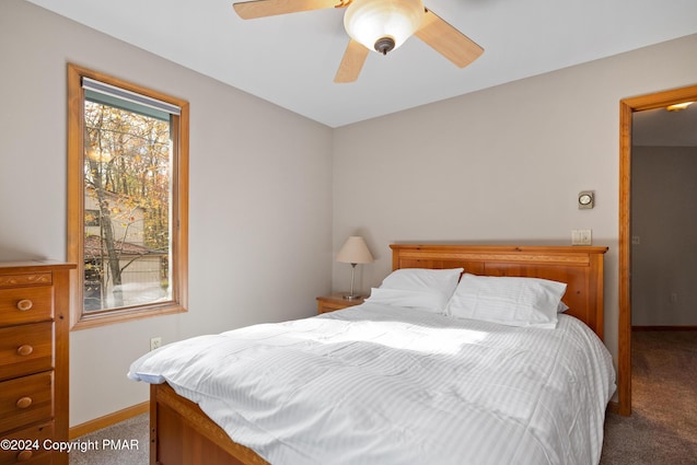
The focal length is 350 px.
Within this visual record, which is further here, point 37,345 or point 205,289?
point 205,289

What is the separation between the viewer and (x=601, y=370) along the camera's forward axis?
1.89m

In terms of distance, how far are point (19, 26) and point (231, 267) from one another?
191cm

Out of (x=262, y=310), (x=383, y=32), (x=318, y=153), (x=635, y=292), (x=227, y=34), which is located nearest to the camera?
(x=383, y=32)

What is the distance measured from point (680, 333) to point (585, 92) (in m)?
3.80

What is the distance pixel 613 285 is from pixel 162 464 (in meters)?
2.89

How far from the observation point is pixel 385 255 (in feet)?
11.7

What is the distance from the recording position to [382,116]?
3.60 meters

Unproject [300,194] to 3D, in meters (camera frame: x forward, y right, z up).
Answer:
(3.60, -0.49, 0.39)

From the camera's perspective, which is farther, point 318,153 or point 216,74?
point 318,153

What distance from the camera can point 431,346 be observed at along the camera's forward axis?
1.68 metres

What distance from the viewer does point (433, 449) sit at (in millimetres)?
859

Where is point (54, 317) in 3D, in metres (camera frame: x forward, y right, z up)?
(1.67, -1.39, -0.40)

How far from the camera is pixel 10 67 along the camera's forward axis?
1873mm

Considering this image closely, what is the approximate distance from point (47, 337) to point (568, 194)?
3251 mm

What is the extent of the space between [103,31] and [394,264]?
2750mm

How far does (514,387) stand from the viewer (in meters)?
1.18

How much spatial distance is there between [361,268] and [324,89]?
1.80 metres

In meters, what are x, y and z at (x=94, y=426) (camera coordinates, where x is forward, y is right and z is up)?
(2.14, -1.54, -1.17)

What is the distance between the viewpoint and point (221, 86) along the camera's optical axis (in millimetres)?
2861

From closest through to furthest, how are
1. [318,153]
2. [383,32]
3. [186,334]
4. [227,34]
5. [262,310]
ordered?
[383,32], [227,34], [186,334], [262,310], [318,153]

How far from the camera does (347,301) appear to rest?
3268mm

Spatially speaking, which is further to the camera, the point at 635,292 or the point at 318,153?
the point at 635,292
